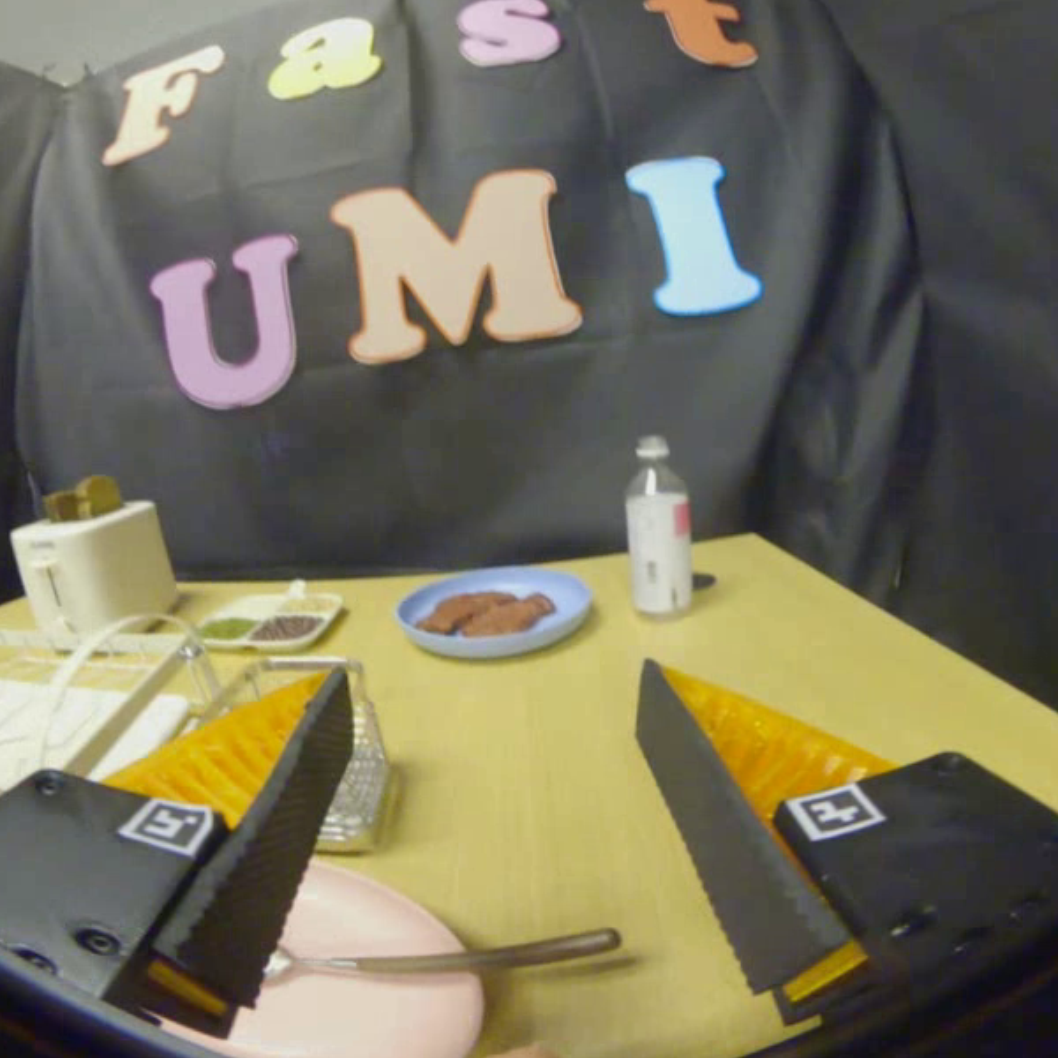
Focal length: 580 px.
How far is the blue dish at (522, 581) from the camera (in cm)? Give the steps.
Actual span ≈ 19.3 cm
Opposite edges: (400, 621), (589, 604)
Span in pixels = √((589 - 400)² + (621 - 604)²) = 190 px
Distance from the camera = focal length × actual span / span in pixels = 580 × 19.3 / 190 = 58.9 cm
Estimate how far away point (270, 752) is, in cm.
9.5
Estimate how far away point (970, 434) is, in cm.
63.6
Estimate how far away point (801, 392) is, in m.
0.755
